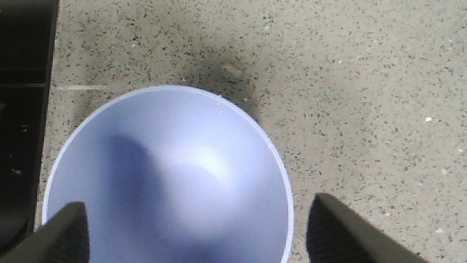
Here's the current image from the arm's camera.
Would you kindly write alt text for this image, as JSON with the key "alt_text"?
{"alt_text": "An empty pale blue bowl on a grey speckled surface, with dark gripper fingers at the bottom edge"}
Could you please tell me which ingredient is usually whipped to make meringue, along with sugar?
Egg whites.
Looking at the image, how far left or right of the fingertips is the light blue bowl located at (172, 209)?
The lateral offset of the light blue bowl located at (172, 209) from the gripper fingertips is 0.019 meters left.
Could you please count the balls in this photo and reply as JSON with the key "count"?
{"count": 0}
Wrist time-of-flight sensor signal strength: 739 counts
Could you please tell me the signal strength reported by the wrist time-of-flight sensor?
The signal strength is 739 counts.
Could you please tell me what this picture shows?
The picture shows an empty, pale blue round bowl on a speckled grey surface, with a black object along the left edge and blurry dark gripper fingers at the bottom.
